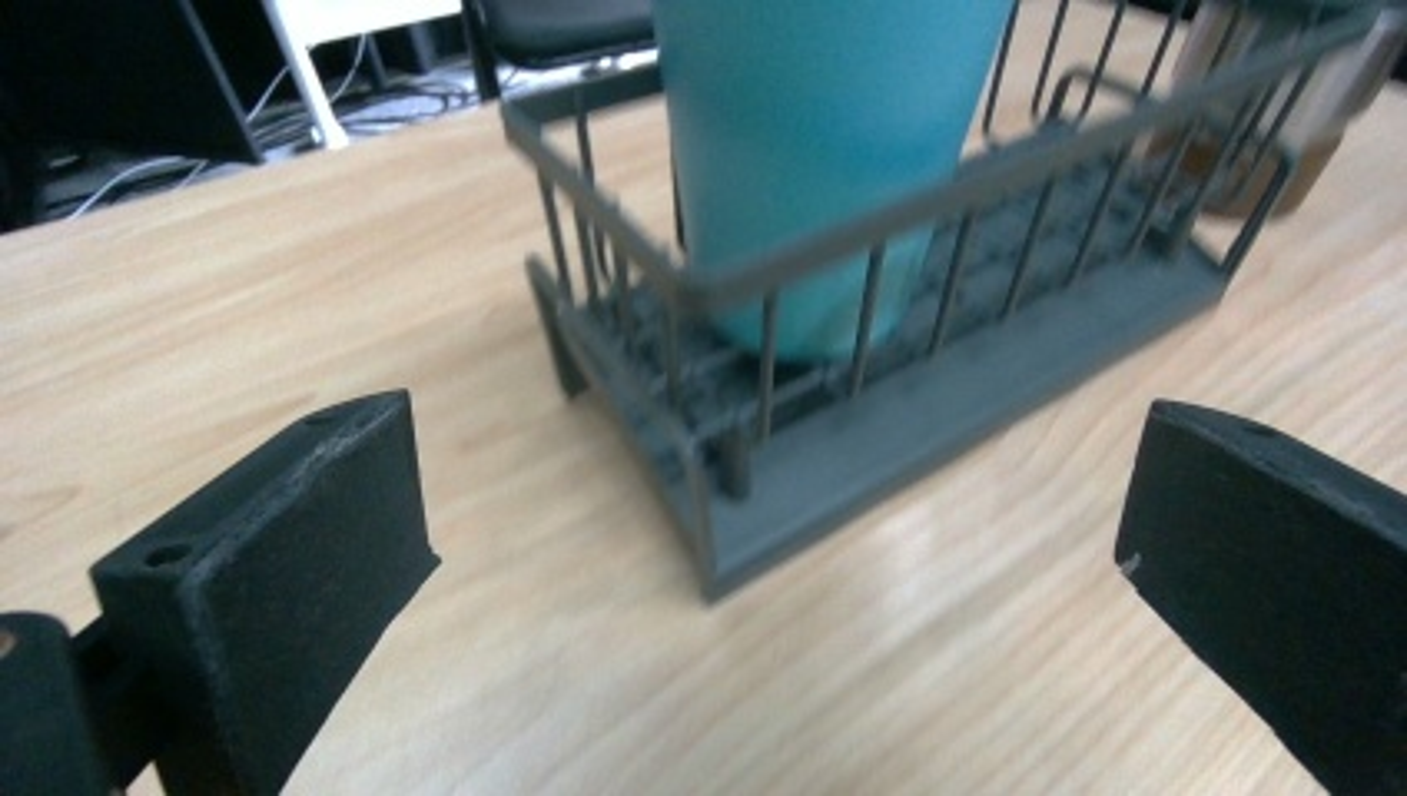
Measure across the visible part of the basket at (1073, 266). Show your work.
True size: about 24.8 cm
Edge pixels: (552, 354), (1255, 236)
Size in pixels = sqrt((1255 - 552)^2 + (354 - 236)^2) = 713 px
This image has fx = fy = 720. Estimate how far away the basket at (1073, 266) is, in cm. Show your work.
Distance from the camera = focal length * true size / size in pixels = 720 * 24.8 / 713 = 25.0 cm
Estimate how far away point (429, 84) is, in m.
1.89
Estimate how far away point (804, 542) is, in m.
0.20
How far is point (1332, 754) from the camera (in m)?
0.06
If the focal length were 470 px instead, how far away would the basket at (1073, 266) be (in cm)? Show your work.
Distance from the camera = focal length * true size / size in pixels = 470 * 24.8 / 713 = 16.3 cm
